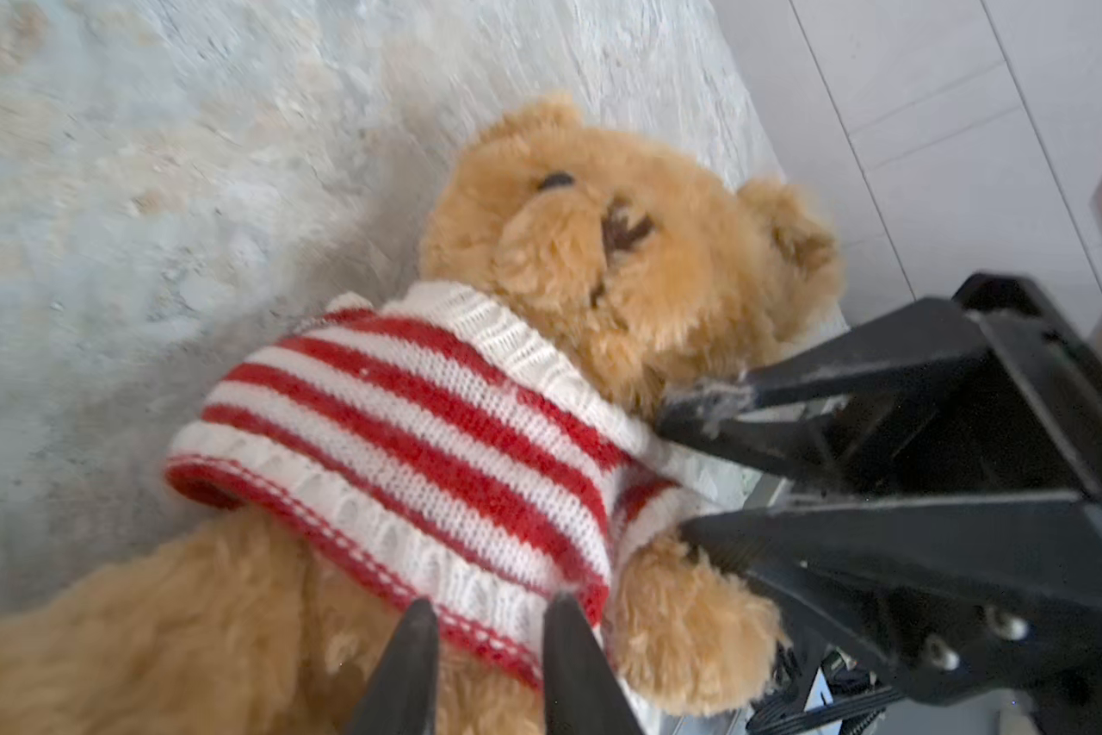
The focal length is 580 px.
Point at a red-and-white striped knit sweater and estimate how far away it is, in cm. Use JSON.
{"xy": [417, 430], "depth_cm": 14.1}
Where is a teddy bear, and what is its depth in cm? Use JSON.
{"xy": [612, 279], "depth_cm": 15.9}
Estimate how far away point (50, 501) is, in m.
0.16
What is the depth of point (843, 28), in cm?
54.0
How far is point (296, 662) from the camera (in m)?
0.12
